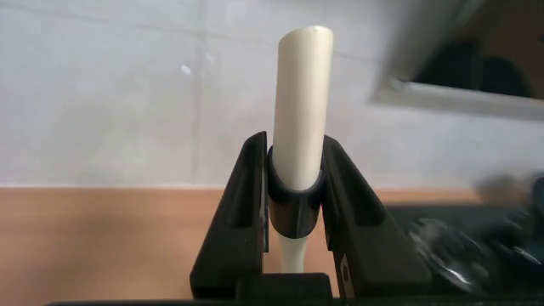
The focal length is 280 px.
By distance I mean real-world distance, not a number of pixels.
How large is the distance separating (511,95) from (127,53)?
2.963ft

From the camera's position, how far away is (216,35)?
538mm

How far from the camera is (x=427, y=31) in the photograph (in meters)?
0.637

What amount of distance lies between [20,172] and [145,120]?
1.059 feet

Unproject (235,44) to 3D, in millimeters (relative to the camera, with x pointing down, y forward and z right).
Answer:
(-226, 557, -76)

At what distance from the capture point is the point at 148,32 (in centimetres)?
50.9

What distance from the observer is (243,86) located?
2.024 ft

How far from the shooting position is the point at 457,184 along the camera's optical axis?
3.568 ft

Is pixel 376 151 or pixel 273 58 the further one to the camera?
pixel 376 151

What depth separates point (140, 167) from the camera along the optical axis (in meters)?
0.697

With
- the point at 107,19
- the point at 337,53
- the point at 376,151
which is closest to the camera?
the point at 107,19

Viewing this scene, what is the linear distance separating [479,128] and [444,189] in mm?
285

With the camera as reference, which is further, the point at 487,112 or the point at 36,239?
the point at 487,112

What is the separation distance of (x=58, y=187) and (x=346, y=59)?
0.735 meters

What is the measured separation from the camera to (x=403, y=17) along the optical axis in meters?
0.603

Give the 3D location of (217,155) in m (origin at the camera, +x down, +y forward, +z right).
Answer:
(-0.002, 0.724, -0.145)

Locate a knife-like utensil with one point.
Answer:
(302, 93)

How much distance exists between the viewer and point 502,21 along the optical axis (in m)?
0.501
